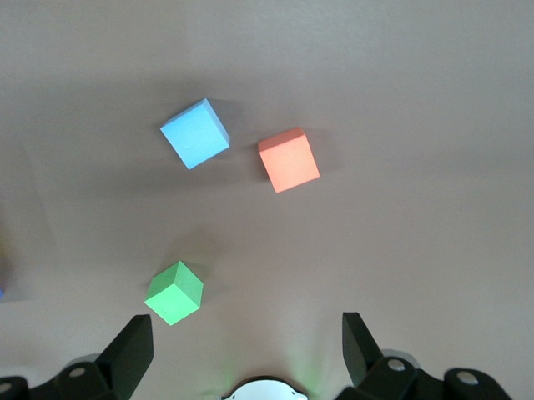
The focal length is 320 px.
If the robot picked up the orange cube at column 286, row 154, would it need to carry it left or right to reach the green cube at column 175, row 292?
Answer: left
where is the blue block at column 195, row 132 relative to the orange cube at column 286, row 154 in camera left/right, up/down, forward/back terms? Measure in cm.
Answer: 11.1 centimetres to the left; 2.3 centimetres up; 2.0 centimetres back
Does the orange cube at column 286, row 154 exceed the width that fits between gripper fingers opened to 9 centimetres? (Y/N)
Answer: N
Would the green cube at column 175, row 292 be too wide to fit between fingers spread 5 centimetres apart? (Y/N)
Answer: Y
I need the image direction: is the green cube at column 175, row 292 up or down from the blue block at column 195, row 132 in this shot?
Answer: down
